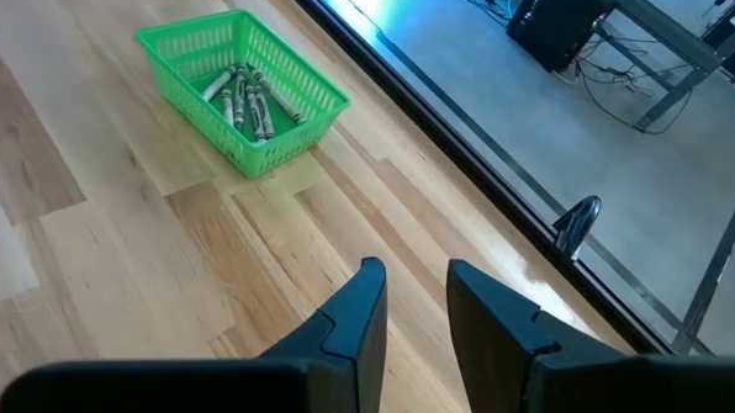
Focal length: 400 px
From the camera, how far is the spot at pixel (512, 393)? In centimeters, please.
about 6 centimeters
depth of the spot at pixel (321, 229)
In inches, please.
about 14 inches
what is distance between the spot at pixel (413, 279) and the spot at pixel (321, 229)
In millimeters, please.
about 90 millimeters
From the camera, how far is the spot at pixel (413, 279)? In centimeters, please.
about 34 centimeters
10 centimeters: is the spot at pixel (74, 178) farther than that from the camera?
yes
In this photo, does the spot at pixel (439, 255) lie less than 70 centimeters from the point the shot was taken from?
yes
